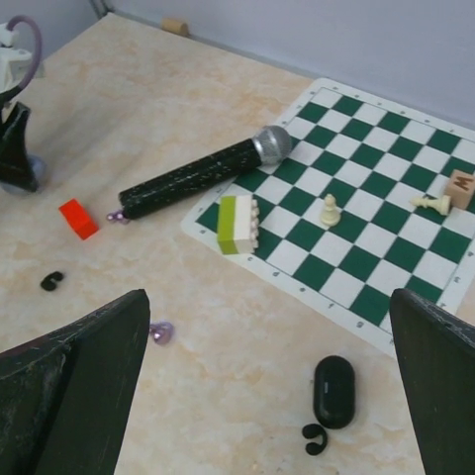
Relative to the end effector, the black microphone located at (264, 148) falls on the left.
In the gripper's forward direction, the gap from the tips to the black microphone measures 362 mm.
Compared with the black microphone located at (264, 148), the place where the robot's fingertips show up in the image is lower.
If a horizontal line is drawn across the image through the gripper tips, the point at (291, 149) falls above it.
